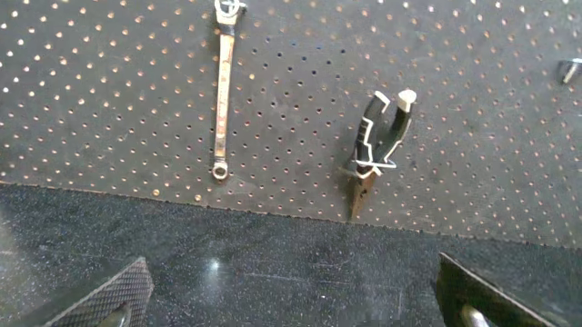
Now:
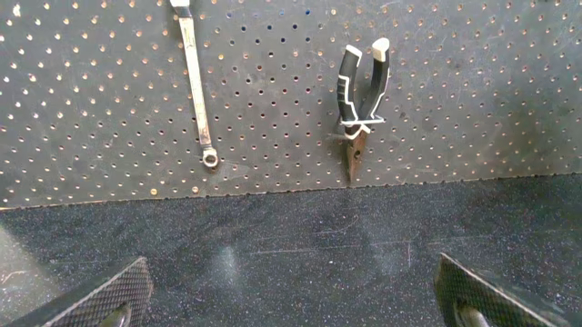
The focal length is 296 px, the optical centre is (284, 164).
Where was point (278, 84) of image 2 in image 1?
[301, 113]
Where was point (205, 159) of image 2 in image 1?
[215, 170]
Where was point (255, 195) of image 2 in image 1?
[255, 214]
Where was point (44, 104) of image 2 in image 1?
[68, 87]
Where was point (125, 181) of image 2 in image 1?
[130, 177]
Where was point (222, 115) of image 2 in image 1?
[240, 131]
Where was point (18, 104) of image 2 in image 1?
[42, 84]
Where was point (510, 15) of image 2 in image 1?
[528, 92]
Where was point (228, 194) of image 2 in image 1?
[229, 208]
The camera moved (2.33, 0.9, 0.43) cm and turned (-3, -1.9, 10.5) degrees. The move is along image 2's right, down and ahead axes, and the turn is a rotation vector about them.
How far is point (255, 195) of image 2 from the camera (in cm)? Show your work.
Match in image 1: (255, 214)
Lens distortion: small
Corrected for the turn = (255, 214) rotated by (3, 1.9, -10.5) degrees = (273, 202)
Parallax in x = 273 - 255 = 18 px
Pixels from centre = 273 - 284 = -11 px
Depth = (focal length * move right - pixels from centre * move ahead) / parallax = (296 * 2.33 - (-11) * 0.43) / 18 = (689.68 - (-4.73)) / 18 = 694.41 / 18 = 38.6 cm
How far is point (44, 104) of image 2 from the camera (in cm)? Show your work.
Match in image 1: (68, 87)
Lens distortion: small
Corrected for the turn = (68, 87) rotated by (3, 1.9, -10.5) degrees = (69, 112)
Parallax in x = 69 - 44 = 25 px
Pixels from centre = 69 - 284 = -215 px
Depth = (focal length * move right - pixels from centre * move ahead) / parallax = (296 * 2.33 - (-215) * 0.43) / 25 = (689.68 - (-92.45)) / 25 = 782.13 / 25 = 31.3 cm
